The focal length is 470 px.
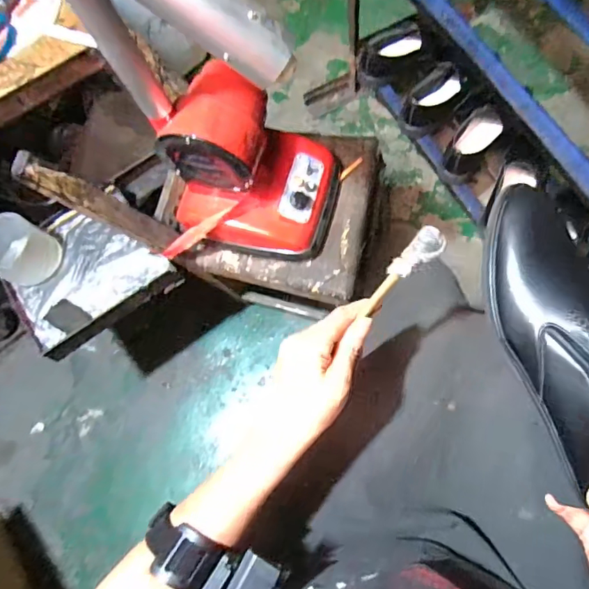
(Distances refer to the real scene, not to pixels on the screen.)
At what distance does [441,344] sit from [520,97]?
387 millimetres

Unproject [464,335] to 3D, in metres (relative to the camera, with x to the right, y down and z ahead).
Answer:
(0.189, 0.044, 0.496)

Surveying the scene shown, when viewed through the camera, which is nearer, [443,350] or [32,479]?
[443,350]

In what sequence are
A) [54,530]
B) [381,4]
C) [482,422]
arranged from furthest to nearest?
[381,4], [54,530], [482,422]

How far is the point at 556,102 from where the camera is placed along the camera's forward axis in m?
1.036

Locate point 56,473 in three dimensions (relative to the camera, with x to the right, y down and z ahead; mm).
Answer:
(-427, 329, 983)

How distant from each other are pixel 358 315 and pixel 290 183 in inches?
13.73

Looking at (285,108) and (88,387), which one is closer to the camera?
(88,387)

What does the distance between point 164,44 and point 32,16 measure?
0.179 metres

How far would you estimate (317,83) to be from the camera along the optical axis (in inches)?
45.99

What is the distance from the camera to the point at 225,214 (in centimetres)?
68.4

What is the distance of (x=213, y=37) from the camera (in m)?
0.415

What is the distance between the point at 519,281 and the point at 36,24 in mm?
726

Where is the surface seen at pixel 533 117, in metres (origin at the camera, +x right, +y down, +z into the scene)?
(0.335, -0.248, 0.605)

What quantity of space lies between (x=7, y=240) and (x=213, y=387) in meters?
0.435

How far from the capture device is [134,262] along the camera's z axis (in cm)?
80.2

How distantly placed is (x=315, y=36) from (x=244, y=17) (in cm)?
90.4

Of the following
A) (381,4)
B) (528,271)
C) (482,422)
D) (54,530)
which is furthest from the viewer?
(381,4)

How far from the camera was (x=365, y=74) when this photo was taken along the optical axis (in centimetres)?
98.2

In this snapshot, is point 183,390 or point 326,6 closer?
point 183,390

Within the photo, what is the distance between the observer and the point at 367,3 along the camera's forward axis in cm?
109.8

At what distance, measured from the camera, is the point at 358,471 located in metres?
0.467

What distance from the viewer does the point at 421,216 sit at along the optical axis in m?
1.016
